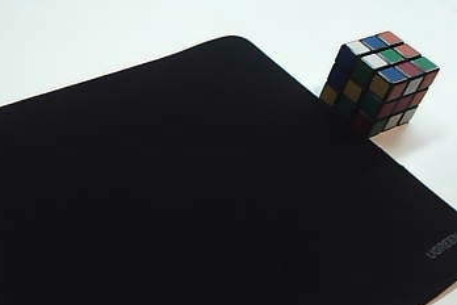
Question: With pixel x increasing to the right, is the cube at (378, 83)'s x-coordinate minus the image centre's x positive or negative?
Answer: Positive.

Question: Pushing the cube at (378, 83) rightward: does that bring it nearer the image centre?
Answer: No.

